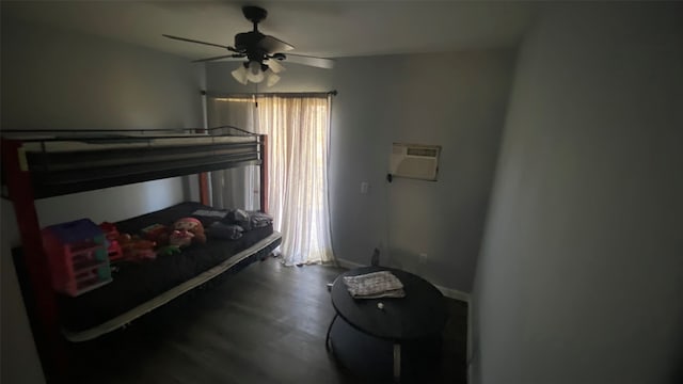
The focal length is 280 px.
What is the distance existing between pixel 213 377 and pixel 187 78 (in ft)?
11.4

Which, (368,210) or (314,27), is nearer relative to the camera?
(314,27)

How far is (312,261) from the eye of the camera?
3.64m

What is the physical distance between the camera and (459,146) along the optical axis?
109 inches

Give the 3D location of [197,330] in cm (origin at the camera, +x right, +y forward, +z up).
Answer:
(-125, 240, -120)

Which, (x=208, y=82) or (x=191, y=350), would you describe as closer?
(x=191, y=350)

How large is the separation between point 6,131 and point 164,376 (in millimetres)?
2225

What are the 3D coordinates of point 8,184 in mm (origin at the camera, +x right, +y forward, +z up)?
(-1869, 1546, 45)

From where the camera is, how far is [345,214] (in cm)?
348

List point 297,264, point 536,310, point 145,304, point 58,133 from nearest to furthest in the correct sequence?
1. point 536,310
2. point 145,304
3. point 58,133
4. point 297,264

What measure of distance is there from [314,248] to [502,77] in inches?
110

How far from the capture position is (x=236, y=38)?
182 centimetres

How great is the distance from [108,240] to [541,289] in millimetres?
2900

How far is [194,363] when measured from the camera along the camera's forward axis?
2078 mm

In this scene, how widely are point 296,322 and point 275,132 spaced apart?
7.31ft

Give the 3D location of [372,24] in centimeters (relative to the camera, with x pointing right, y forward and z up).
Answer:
(22, 193, 118)

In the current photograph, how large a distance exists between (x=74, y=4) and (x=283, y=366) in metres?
2.95

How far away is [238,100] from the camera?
365 cm

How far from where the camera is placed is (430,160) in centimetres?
289

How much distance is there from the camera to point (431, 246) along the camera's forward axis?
10.1 ft

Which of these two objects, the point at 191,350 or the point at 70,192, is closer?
the point at 70,192

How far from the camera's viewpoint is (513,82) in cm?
233

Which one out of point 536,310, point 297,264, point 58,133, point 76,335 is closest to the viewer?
point 536,310
